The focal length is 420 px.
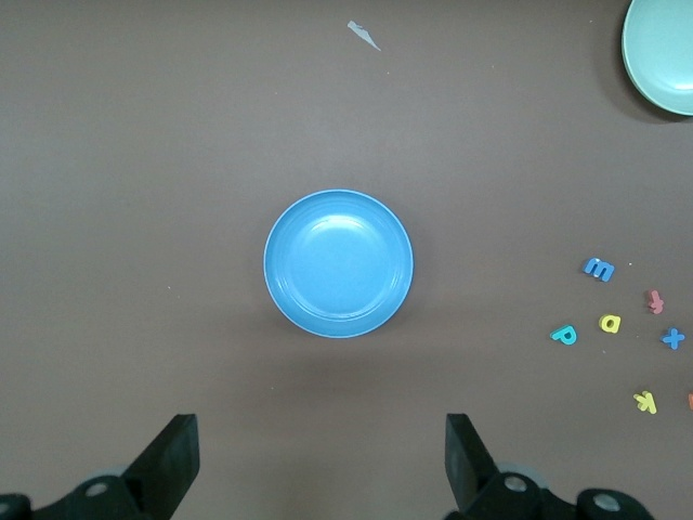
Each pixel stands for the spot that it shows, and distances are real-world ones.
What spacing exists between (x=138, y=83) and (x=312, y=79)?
0.763 feet

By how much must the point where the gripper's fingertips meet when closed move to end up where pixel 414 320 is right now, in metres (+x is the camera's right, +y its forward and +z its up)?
(0.100, 0.424, -0.015)

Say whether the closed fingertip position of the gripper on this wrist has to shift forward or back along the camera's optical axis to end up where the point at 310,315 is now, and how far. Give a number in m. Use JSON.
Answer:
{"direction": "forward", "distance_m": 0.411}

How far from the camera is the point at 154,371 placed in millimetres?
601

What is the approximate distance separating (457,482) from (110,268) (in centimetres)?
58.8

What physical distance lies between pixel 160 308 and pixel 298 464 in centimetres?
30.2

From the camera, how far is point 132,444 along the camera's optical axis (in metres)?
0.614

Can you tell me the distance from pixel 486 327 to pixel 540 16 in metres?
0.417

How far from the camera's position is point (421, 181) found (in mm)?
566

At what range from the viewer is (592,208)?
56.9cm

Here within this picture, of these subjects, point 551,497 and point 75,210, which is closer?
point 551,497

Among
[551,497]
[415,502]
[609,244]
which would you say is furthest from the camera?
[415,502]

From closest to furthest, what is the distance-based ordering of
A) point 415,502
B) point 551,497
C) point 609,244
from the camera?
1. point 551,497
2. point 609,244
3. point 415,502

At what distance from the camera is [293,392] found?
0.603 m

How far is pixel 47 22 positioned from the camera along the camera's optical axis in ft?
1.791

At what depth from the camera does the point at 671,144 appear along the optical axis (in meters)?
0.557

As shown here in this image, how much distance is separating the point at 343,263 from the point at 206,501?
1.360 feet

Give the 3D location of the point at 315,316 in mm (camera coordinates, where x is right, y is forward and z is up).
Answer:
(-47, 576, -71)

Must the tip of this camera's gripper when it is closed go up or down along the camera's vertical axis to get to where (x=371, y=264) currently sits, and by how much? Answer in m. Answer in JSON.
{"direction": "up", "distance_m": 0.062}

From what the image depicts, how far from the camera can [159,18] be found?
21.41 inches

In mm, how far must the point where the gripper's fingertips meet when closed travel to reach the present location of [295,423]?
480

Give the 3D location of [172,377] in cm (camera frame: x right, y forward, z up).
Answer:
(-25.5, 60.2, -16.3)

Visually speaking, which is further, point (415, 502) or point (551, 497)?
point (415, 502)

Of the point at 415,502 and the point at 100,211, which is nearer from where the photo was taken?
the point at 100,211

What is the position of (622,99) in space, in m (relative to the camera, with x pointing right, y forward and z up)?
(0.361, 0.551, 0.220)

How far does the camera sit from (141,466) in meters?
0.115

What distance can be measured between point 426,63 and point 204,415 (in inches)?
22.79
